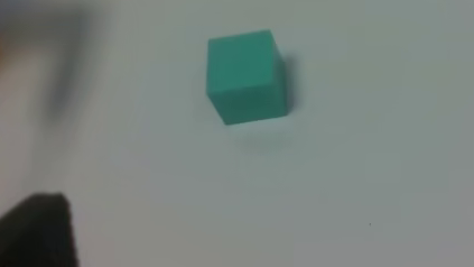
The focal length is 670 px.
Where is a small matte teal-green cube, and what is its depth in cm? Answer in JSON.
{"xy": [244, 63], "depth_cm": 40.7}
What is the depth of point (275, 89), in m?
0.40
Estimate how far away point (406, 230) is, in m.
0.36
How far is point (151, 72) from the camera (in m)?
0.47
